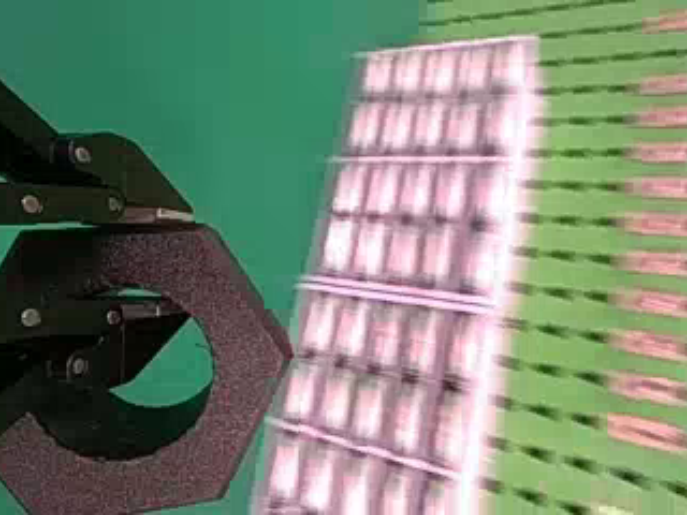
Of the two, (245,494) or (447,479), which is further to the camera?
(245,494)

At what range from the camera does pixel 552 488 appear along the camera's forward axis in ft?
1.69

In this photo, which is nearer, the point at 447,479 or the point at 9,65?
the point at 9,65

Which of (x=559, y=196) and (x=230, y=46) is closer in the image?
(x=230, y=46)

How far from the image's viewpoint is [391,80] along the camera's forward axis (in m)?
0.59

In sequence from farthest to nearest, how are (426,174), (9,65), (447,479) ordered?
(426,174), (447,479), (9,65)

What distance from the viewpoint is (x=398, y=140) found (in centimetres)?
56.5

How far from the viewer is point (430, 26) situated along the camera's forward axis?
0.79 metres

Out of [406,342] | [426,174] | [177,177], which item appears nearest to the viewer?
[177,177]

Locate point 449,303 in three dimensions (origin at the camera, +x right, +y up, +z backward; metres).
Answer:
(0.111, -0.048, -0.475)

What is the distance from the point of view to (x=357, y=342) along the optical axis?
0.51 m

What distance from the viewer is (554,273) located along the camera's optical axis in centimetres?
58.0

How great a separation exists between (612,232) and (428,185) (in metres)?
0.25

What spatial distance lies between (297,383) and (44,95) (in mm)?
357

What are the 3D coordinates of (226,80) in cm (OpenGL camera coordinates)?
(-10.6, 16.3, -43.4)

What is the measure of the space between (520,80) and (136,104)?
0.41 m

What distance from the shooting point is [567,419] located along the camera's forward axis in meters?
0.53

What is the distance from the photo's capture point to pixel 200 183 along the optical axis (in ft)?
1.38

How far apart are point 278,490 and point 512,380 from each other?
30.6 centimetres

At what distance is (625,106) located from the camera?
598 millimetres

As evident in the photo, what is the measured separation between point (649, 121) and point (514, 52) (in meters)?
0.22

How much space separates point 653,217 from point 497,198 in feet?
0.74

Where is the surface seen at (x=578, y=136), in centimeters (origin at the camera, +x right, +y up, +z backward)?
(32.4, 16.8, -61.6)
